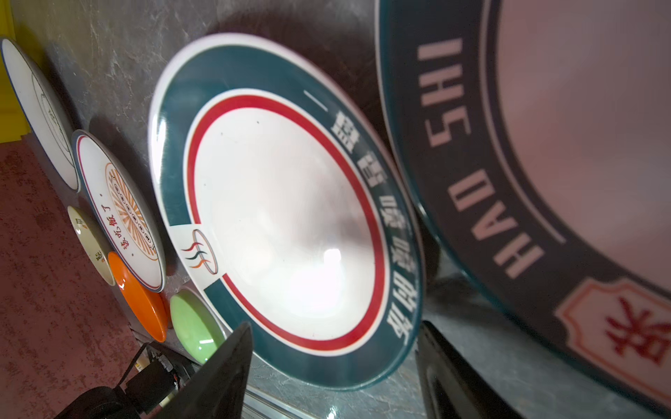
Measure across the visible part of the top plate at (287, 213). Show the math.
Real size ≈ 16.3 cm
Edges: (193, 42), (378, 380)
Size in the image = sqrt((378 - 193)^2 + (380 - 42)^2) = 385 px
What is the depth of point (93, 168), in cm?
27.9
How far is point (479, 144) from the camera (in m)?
0.068
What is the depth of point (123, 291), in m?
0.399
